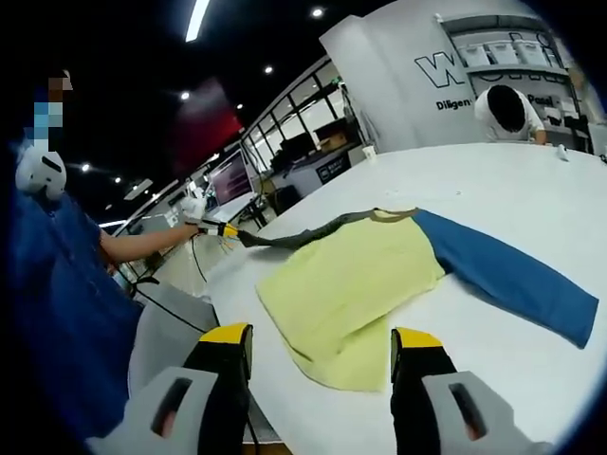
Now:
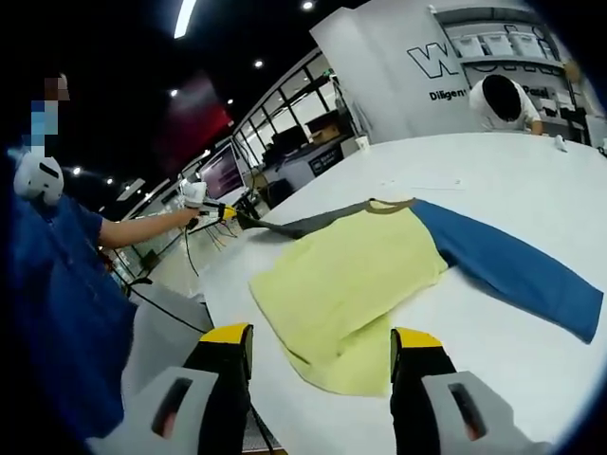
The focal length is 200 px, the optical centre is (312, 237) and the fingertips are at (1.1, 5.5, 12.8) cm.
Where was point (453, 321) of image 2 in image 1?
[448, 325]
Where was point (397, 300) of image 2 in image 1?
[395, 304]
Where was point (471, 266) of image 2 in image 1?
[467, 274]
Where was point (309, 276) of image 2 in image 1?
[314, 280]
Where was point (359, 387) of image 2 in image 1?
[357, 383]
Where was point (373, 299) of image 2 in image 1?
[372, 302]
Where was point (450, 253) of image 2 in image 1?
[447, 261]
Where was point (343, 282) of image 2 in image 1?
[346, 286]
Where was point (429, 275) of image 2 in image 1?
[426, 281]
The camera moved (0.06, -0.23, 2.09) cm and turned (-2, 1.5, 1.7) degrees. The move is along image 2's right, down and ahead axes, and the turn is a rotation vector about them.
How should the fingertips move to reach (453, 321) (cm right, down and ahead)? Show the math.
Same point in image 1: (448, 325)
Lens distortion: too large to triangulate
Depth ≈ 17.7 cm
Right of the camera ≈ 16.6 cm
Down from the camera ≈ 10.0 cm
From the fingertips = (right, down, depth) − fingertips = (16.6, 10.0, 17.7) − (1.1, 5.5, 12.8) = (15.5, 4.5, 4.9) cm
Is that point where the fingertips would close? no
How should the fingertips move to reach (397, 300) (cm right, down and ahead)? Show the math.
Same point in image 1: (395, 304)
Lens distortion: small
Without the rotation = (395, 304) rotated by (2, -1.5, -1.7) degrees = (390, 293)
Disparity in x = 390 − 397 = -7 px, too small to triangulate
Depth ≈ 23.6 cm
Right of the camera ≈ 11.1 cm
Down from the camera ≈ 8.4 cm
From the fingertips = (right, down, depth) − fingertips = (11.1, 8.4, 23.6) − (1.1, 5.5, 12.8) = (10.0, 2.9, 10.8) cm
Is that point where the fingertips would close? no
